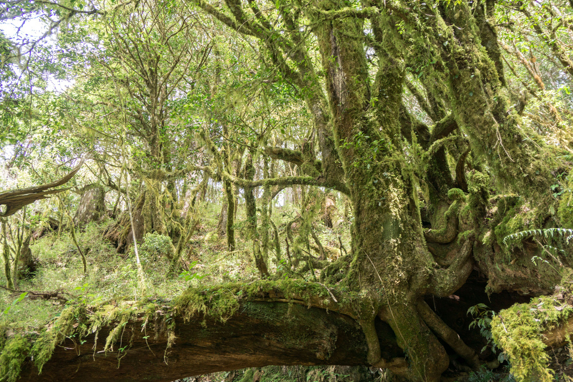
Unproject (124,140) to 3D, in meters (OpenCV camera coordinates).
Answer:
(-3.53, -1.11, 7.52)

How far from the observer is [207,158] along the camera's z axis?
28.5 ft

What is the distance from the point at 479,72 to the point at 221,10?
13.7ft

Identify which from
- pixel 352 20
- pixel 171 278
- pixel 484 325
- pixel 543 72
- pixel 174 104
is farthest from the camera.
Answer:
pixel 543 72

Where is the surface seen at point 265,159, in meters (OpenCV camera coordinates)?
(-0.42, -0.62, 6.84)

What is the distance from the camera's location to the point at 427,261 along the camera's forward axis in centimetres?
398

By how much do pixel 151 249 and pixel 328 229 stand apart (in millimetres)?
5504

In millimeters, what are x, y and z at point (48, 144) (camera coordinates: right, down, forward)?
(-5983, -1159, 8685)

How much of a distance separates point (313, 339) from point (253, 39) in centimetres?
615

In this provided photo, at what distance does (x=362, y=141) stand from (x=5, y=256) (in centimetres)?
808

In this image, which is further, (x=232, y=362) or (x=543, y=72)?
(x=543, y=72)

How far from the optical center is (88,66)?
35.7ft

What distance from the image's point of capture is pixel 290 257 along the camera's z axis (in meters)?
6.70

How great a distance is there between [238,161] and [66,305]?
6616mm

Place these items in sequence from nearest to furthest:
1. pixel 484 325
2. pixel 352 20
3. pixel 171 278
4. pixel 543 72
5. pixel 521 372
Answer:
pixel 521 372 → pixel 484 325 → pixel 352 20 → pixel 171 278 → pixel 543 72

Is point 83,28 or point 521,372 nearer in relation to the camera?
point 521,372

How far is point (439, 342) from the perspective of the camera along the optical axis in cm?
406

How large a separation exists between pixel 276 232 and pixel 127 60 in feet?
23.2

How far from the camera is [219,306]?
12.2ft

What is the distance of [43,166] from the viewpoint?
8.87 meters

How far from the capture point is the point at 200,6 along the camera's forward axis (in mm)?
5427

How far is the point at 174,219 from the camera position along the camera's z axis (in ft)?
35.5

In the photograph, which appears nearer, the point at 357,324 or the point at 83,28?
the point at 357,324
